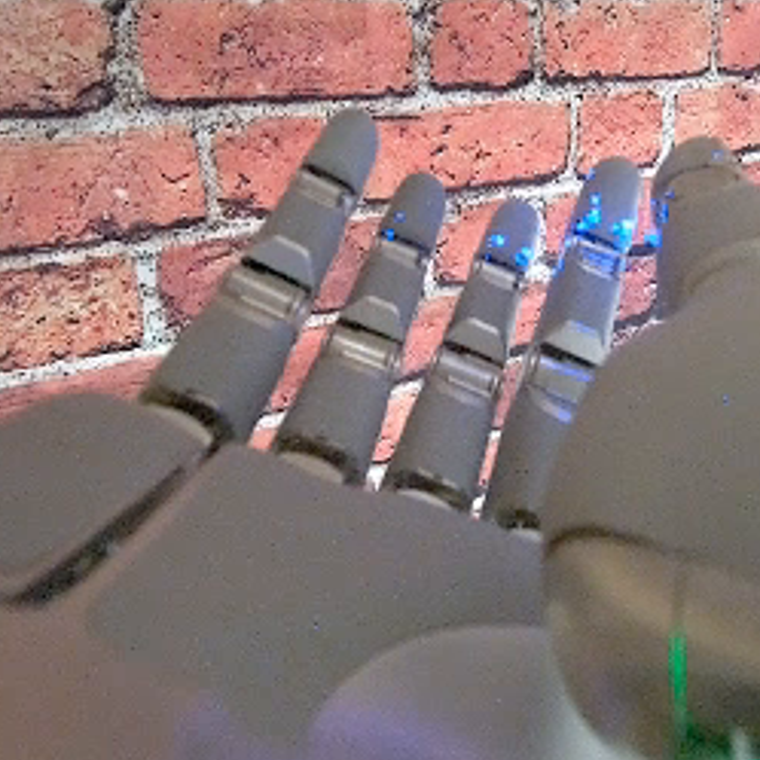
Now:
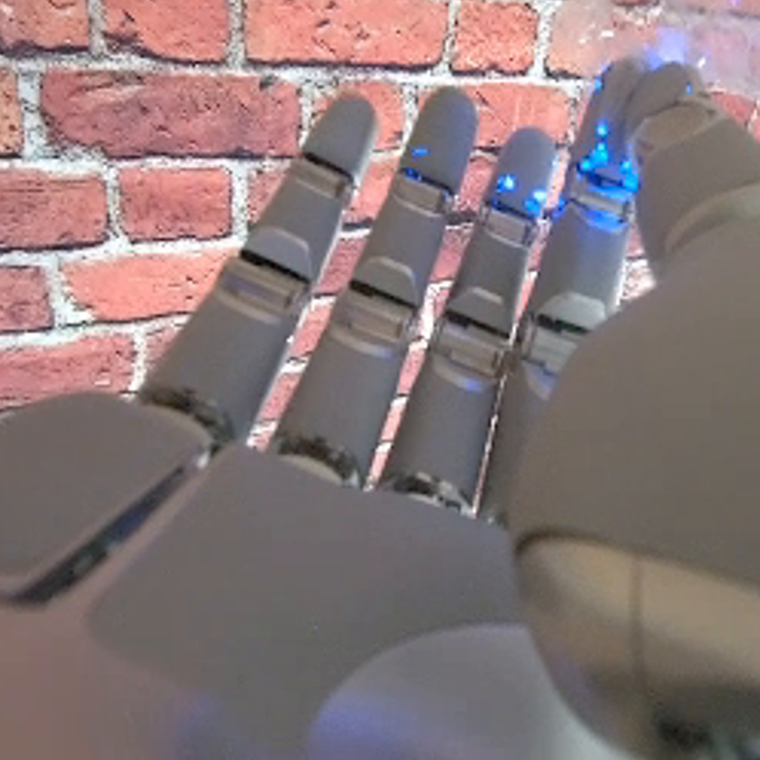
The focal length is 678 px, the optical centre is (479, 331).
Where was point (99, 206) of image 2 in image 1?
hidden
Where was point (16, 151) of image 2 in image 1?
[136, 339]
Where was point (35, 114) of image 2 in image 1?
[153, 297]
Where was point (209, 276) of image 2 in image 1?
hidden
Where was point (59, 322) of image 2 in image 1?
hidden
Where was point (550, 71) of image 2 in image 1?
hidden
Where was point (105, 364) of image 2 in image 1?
hidden
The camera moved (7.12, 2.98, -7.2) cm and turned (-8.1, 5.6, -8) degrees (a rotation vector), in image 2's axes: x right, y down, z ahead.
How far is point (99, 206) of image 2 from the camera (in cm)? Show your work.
Match in image 1: hidden, so can't triangulate
Depth by eye ≈ 52.7 cm
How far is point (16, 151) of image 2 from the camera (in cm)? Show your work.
Match in image 1: (136, 339)
Lens distortion: small, but non-square pixels can throw off triangulation
Depth by eye ≈ 48.6 cm
